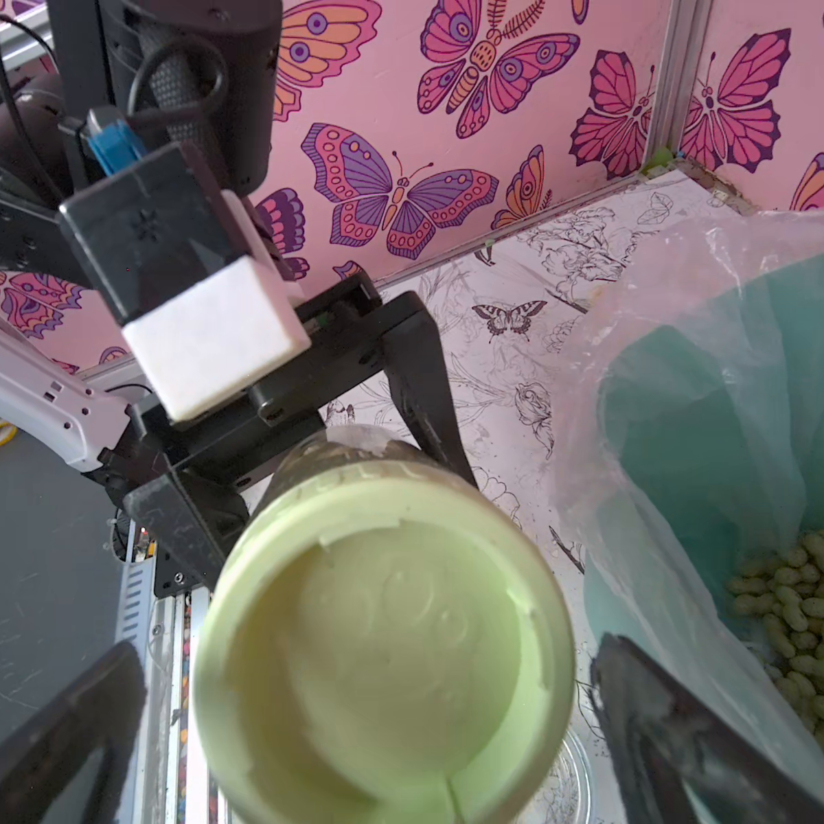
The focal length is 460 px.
Is my end effector aligned on the pale green round lid @ (381, 679) inside 18 mm? Format: JSON -> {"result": true}
what's the side-to-side gap from the fingers to the teal bin @ (816, 393)
Report lengths in mm. Format: JSON Use signs: + is right. -> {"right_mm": 246}
What's the along-axis gap between the gripper tips and the teal bin @ (816, 393)? Report lengths in mm. Format: JSON -> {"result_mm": 171}
